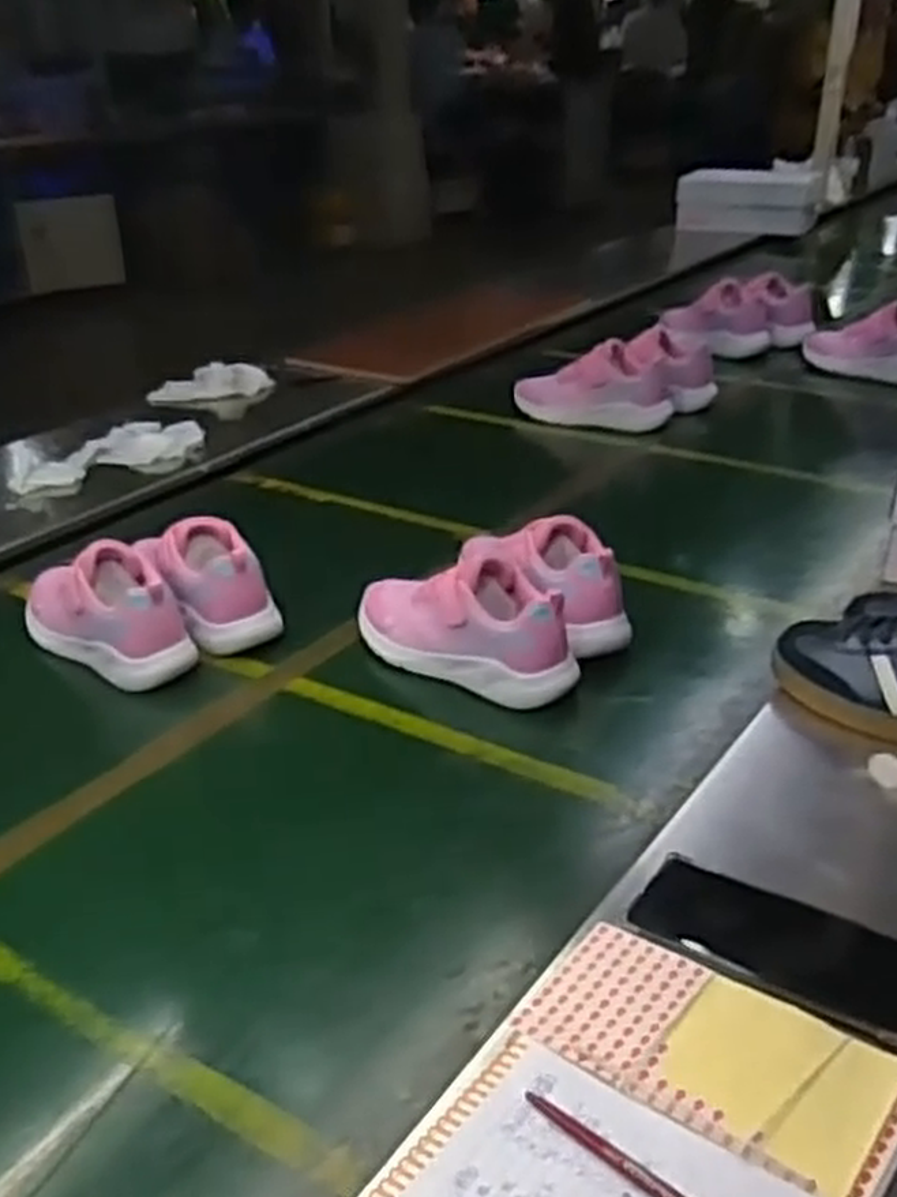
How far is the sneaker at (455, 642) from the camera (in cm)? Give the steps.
Opposite edges: (361, 595), (580, 674)
True size across the line of sight ~ 19.7 cm
Size in the image = sqrt((580 - 361)**2 + (674 - 595)**2) = 233 px
Focal length ~ 1090 px
Distance from the camera = focal length * true size / size in the image = 1090 * 19.7 / 233 = 92.2 cm
